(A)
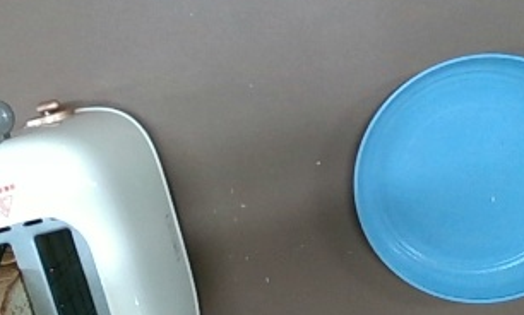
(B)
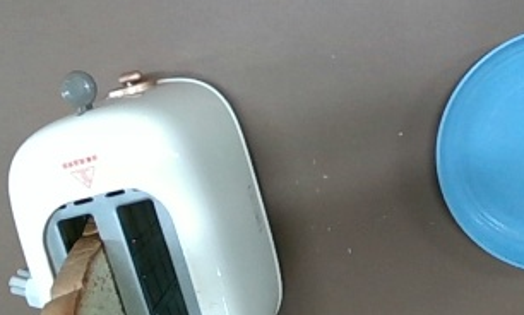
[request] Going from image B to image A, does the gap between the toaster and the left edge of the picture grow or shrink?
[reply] Shrink
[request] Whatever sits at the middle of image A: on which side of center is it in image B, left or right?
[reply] Right
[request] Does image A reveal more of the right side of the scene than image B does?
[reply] Yes
